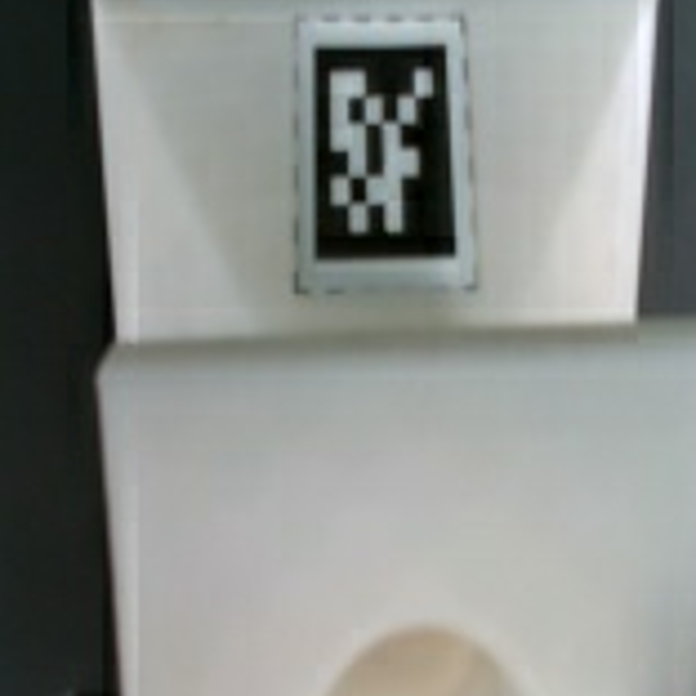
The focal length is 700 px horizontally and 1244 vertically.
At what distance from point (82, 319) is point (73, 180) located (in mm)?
14

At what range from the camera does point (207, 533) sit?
0.259 feet

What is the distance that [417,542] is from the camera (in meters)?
0.080

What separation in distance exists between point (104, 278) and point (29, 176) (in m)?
0.015

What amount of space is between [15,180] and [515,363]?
0.088 meters

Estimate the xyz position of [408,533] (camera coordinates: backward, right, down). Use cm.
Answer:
(-8.0, 0.7, 1.2)

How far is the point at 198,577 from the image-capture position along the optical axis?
0.262 ft

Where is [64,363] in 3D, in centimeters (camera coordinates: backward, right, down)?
(-12.6, -5.0, 0.2)

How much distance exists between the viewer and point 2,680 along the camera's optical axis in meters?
0.136

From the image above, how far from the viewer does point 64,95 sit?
0.119 m

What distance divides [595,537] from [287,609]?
0.117 feet

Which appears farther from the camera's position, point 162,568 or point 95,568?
point 95,568

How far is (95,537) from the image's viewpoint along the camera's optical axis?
13.2 cm

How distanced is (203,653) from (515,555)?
0.120 feet

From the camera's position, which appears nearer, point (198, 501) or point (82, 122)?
point (198, 501)

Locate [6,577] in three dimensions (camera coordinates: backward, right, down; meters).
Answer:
(-0.132, -0.064, 0.024)

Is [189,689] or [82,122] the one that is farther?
[82,122]

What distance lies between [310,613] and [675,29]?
86mm

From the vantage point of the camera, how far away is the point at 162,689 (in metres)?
0.082

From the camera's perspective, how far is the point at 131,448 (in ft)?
0.254

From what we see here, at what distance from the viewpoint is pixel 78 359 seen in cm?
12.6
